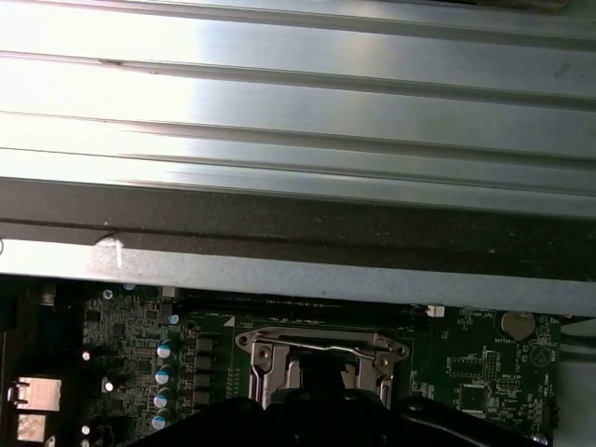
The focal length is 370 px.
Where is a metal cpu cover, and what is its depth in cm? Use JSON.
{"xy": [270, 345], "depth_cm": 21.3}
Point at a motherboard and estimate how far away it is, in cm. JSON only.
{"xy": [172, 351], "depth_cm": 21.4}
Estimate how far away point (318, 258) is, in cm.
7.0
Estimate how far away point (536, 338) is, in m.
0.220
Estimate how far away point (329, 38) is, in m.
0.240
